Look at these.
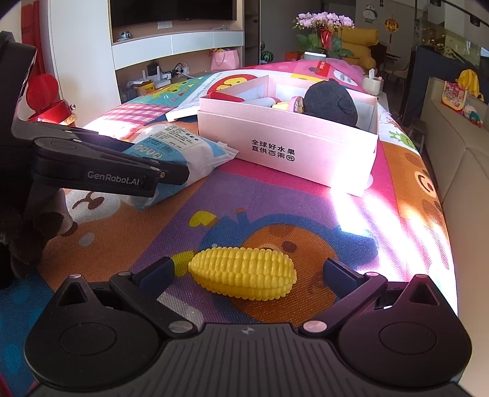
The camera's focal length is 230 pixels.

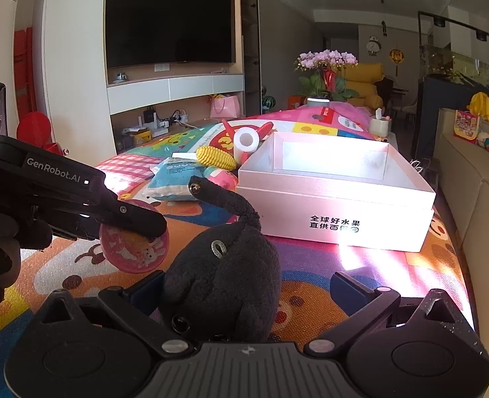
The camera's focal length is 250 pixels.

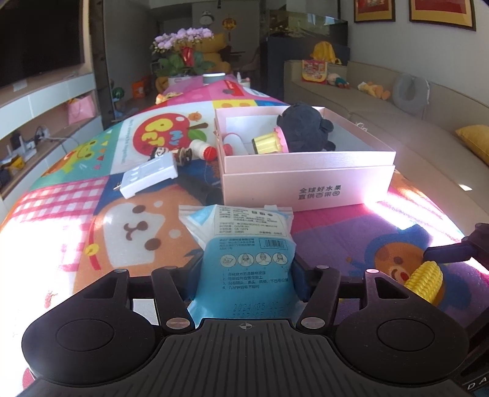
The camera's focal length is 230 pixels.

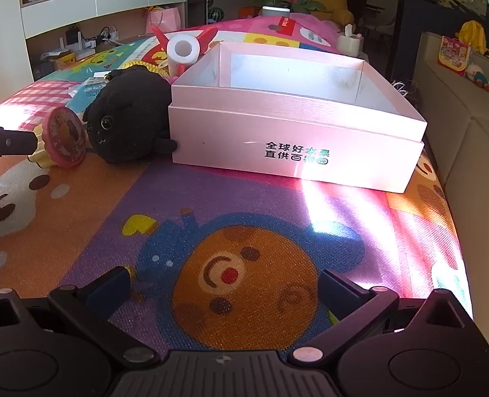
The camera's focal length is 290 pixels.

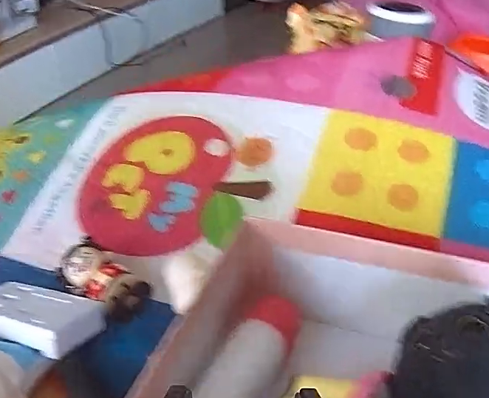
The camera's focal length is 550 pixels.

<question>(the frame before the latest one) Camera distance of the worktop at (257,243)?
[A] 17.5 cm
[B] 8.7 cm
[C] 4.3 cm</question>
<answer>[A] 17.5 cm</answer>
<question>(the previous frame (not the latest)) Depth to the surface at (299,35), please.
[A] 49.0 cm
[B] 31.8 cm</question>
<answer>[A] 49.0 cm</answer>
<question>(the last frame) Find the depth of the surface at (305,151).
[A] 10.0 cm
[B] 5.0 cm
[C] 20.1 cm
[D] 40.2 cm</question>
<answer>[D] 40.2 cm</answer>
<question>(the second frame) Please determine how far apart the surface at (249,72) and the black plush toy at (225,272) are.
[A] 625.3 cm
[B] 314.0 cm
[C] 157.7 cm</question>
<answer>[B] 314.0 cm</answer>
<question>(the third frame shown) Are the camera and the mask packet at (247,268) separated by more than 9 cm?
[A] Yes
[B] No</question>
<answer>[A] Yes</answer>
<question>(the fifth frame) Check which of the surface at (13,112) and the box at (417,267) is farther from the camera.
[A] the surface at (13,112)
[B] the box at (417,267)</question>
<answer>[A] the surface at (13,112)</answer>
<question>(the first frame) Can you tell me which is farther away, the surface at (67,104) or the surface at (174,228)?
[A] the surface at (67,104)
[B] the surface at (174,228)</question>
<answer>[A] the surface at (67,104)</answer>
